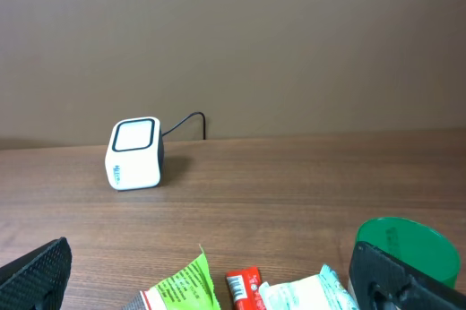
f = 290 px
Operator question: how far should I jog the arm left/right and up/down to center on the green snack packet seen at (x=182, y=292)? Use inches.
left: 1.0 inches and down: 6.3 inches
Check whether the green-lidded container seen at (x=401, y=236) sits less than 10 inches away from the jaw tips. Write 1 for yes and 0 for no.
1
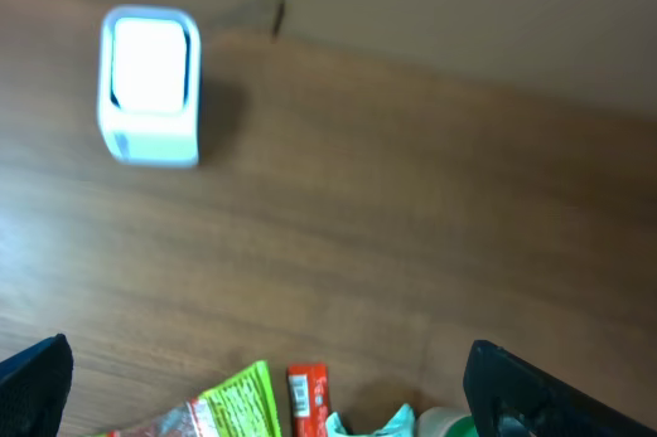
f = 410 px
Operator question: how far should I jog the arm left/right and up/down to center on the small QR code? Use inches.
right: 1.0 inches and down: 8.5 inches
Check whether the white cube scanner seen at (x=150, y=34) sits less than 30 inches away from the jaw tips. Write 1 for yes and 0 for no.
1
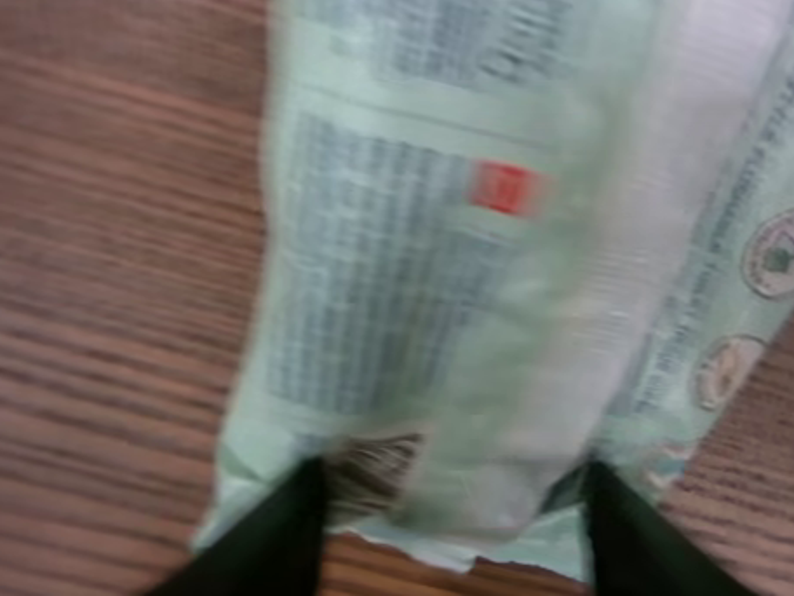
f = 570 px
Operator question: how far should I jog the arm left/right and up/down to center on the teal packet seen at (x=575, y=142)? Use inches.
right: 0.6 inches and up: 2.2 inches
